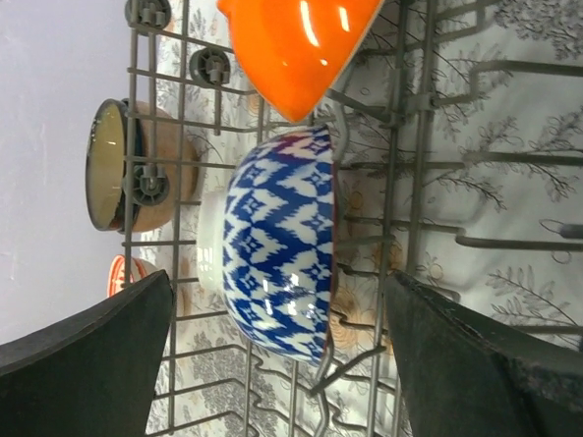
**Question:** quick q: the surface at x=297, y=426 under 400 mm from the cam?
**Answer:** Yes.

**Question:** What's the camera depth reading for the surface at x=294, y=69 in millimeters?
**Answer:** About 174 mm.

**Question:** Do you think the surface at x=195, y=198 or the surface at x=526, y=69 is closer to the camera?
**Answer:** The surface at x=526, y=69.

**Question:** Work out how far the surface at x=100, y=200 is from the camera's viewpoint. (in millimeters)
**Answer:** About 408 mm.

